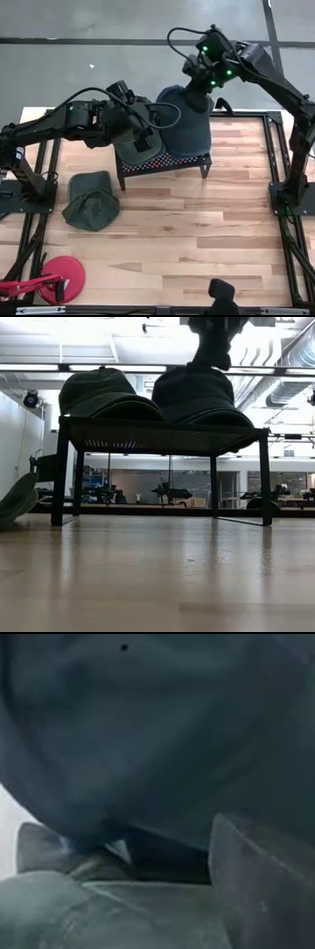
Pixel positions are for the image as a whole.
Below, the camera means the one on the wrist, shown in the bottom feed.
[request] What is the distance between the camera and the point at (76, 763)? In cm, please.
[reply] 24.5 centimeters
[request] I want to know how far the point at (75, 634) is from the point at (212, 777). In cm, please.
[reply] 8.3 centimeters
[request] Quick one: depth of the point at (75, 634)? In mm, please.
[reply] 233 millimeters
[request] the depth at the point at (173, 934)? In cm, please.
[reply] 25.9 centimeters
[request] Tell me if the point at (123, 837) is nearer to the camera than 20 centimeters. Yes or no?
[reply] no
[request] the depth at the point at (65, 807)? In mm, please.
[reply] 254 millimeters
